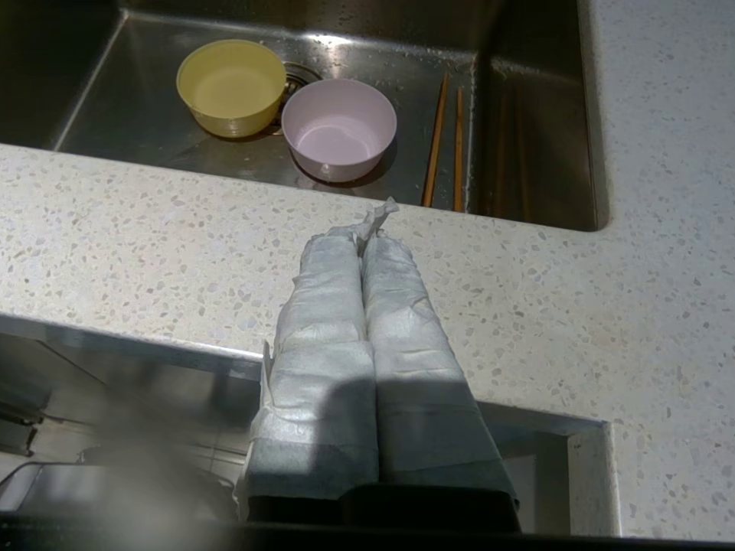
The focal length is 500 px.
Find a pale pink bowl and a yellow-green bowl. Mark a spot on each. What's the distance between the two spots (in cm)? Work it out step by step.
Pale pink bowl: at (338, 127), depth ≈ 55.4 cm
Yellow-green bowl: at (231, 83), depth ≈ 56.7 cm
Difference in the image plane ≈ 13.3 cm
Depth difference = 56.7 − 55.4 = 1.3 cm
Distance = √(difference in the image plane² + depth difference²) = √(13.3² + 1.3²) = 13.4 cm
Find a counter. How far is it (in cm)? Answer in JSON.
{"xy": [122, 237], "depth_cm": 26.2}
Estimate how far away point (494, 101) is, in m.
0.511
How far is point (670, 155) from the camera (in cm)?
27.6
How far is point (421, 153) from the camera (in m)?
0.538
